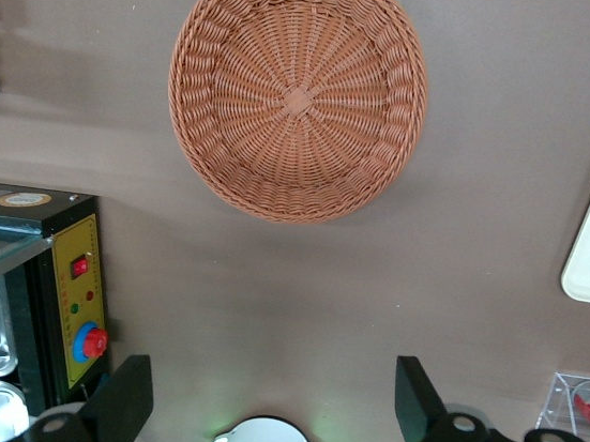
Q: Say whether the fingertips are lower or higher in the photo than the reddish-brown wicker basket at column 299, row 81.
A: lower
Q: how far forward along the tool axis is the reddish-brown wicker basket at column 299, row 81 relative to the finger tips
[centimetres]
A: 37.2 centimetres
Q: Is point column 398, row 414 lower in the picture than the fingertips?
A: yes
